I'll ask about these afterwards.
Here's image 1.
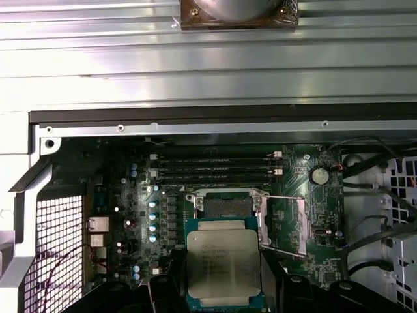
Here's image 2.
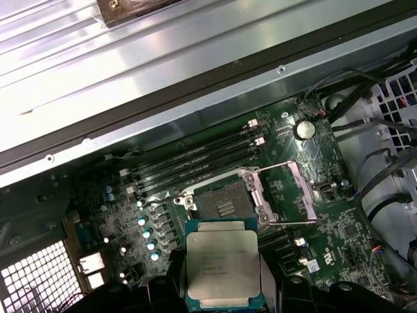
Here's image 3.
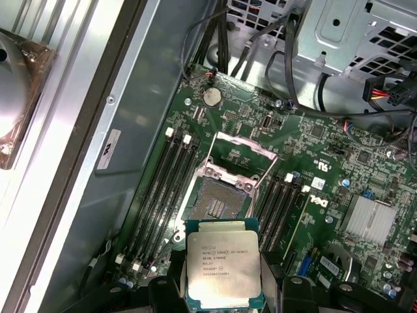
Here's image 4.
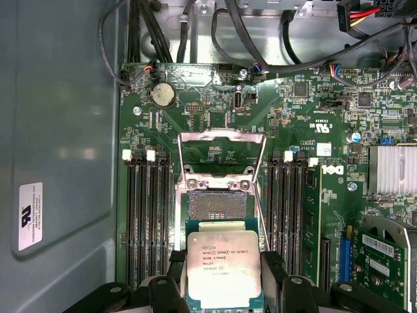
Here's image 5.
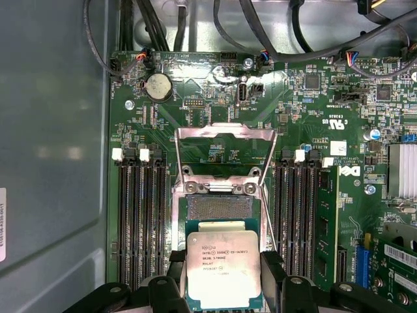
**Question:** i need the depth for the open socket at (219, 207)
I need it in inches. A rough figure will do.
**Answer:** 6 in

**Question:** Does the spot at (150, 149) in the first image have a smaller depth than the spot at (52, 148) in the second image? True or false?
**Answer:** false

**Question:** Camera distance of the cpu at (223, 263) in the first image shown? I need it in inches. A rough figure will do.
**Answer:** 6 in

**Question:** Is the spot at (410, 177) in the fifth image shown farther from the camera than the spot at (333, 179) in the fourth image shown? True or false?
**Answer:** false

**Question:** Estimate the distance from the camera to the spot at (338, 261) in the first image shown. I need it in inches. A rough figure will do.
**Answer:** 12 in

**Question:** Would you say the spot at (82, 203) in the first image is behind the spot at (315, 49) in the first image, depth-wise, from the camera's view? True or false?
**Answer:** false

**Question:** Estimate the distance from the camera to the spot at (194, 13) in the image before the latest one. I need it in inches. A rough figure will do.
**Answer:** 10 in

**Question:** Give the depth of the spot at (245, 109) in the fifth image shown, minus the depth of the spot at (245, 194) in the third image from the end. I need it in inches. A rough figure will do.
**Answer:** -3 in

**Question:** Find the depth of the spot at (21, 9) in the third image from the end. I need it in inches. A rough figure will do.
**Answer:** 12 in

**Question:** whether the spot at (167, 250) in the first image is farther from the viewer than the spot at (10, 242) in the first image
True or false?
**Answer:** true

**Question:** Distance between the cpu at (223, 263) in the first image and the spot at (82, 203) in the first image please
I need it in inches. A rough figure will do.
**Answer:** 8 in

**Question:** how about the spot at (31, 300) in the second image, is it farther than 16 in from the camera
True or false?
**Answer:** false

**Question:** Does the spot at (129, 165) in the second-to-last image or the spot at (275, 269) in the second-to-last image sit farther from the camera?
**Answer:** the spot at (129, 165) in the second-to-last image

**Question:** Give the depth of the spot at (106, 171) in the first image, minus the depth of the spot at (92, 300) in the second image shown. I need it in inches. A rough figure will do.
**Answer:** 9 in

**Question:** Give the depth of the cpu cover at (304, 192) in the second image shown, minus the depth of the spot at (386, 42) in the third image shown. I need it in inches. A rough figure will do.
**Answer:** 2 in

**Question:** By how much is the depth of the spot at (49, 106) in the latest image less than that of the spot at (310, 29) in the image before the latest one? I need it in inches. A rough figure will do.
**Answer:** 4 in

